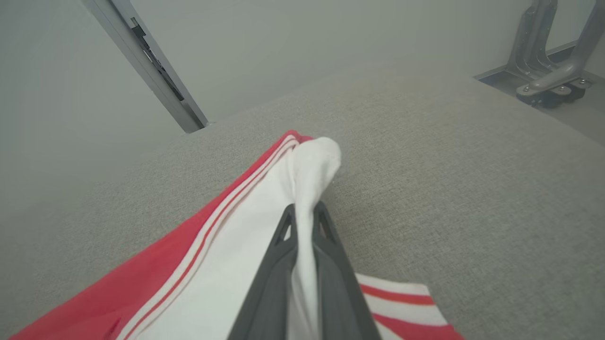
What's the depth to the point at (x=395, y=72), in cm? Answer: approximately 29.3 centimeters
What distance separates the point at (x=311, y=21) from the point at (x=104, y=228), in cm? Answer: approximately 54.0 centimeters
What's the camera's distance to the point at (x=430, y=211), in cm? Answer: approximately 16.0 centimeters
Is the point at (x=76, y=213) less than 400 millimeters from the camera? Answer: yes
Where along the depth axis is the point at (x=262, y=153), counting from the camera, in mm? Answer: approximately 245 millimeters
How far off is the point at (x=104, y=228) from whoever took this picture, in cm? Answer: approximately 23.3 centimeters
